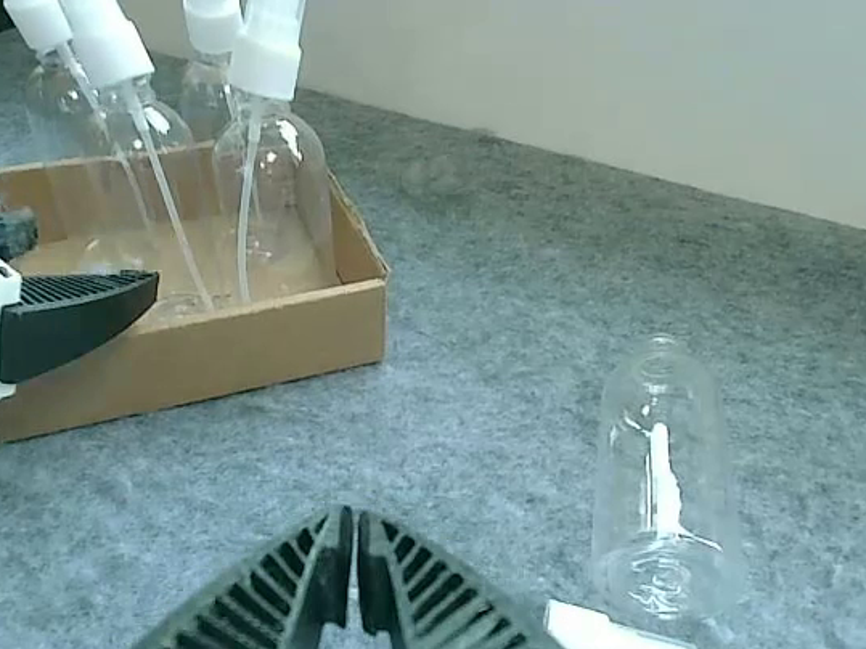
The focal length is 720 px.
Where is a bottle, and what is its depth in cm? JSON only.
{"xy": [269, 156], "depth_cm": 25.6}
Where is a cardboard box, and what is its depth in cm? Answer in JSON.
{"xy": [201, 357], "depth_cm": 26.8}
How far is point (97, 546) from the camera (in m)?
0.235
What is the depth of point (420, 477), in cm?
25.7
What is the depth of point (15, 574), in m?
0.227
